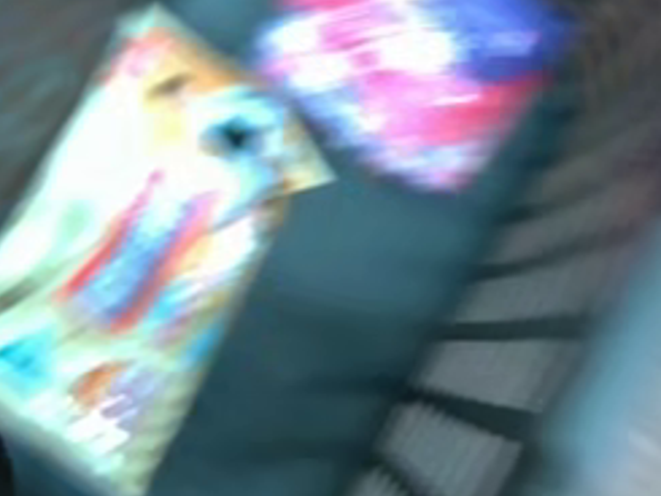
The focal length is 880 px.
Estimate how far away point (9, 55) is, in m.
0.389
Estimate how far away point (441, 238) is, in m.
0.492
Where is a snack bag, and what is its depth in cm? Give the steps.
Location: (68, 341)
Edges: (32, 192), (224, 323)
Apparent size = √((224 − 32)² + (323 − 192)²) = 232 px
Real size ≈ 12.0 cm
Depth = focal length × real size / apparent size = 880 × 12.0 / 232 = 45.5 cm
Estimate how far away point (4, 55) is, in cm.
38.5
